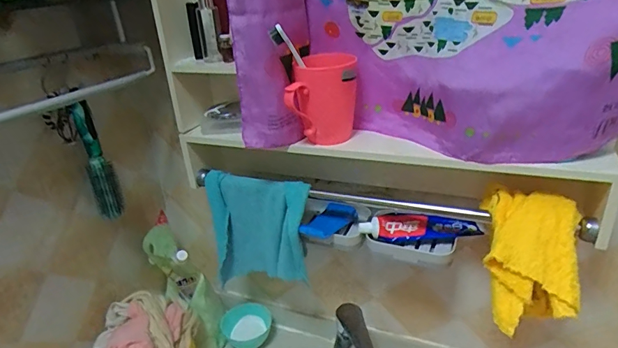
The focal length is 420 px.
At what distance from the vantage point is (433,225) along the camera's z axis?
24.10 inches

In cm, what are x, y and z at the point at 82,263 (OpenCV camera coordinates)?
(-39.6, 15.7, 73.1)

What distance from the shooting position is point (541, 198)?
1.648 ft

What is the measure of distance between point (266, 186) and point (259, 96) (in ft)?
0.53

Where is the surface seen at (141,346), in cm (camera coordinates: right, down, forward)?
(-25.4, 26.1, 63.4)

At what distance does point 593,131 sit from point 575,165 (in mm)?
42

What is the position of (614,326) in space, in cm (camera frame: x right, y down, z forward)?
(45.8, 22.8, 62.4)

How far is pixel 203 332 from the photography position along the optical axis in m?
0.81

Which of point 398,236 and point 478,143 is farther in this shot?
point 398,236

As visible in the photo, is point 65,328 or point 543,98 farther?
point 65,328

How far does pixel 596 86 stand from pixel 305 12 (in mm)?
345

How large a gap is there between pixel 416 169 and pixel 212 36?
0.37m

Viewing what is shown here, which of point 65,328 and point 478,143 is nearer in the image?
point 478,143

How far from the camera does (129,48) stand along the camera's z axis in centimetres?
66.2

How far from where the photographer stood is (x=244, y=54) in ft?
1.70

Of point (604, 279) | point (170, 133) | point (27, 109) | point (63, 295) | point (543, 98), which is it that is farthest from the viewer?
point (170, 133)

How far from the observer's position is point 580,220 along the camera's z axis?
50.2 cm

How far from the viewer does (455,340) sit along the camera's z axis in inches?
29.42

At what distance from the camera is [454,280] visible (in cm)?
69.7

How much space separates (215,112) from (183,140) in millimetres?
72

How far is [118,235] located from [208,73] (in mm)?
374

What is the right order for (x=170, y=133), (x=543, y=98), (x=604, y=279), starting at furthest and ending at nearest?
(x=170, y=133)
(x=604, y=279)
(x=543, y=98)

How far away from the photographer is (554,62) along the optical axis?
0.43 metres
